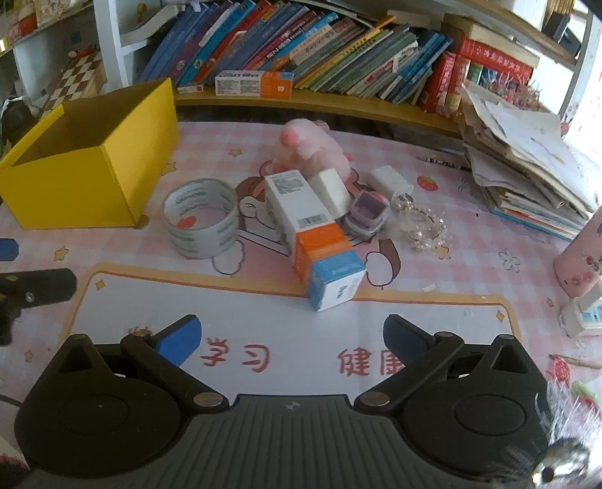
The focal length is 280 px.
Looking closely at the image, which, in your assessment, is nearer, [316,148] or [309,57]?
[316,148]

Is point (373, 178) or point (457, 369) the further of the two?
point (373, 178)

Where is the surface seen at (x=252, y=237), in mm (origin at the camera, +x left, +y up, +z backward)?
(55, 8, -316)

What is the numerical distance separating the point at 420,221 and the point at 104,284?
0.39 meters

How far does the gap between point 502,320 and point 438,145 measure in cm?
53.5

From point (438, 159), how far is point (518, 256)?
238 millimetres

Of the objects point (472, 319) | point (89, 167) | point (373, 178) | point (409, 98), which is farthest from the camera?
point (409, 98)

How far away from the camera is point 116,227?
1.012ft

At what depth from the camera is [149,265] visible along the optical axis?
27.9 centimetres

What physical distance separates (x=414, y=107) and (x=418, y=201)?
0.29 metres

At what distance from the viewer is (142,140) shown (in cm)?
30.2

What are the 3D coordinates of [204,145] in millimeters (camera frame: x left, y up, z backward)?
(159, 167, -434)

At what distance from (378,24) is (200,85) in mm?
373

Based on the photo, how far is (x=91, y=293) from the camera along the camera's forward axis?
0.25 m

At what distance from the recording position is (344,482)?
0.106 ft

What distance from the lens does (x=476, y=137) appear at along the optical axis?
14.90 inches

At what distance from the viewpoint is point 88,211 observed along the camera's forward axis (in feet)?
0.92

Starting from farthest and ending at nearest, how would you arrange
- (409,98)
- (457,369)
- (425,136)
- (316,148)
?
(425,136)
(409,98)
(316,148)
(457,369)

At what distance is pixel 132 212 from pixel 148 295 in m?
0.11

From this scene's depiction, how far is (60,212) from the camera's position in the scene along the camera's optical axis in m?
0.27

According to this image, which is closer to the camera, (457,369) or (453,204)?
(457,369)

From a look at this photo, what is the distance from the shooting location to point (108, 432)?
36 mm

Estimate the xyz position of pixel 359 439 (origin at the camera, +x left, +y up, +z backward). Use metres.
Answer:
(-0.011, -0.036, -0.042)
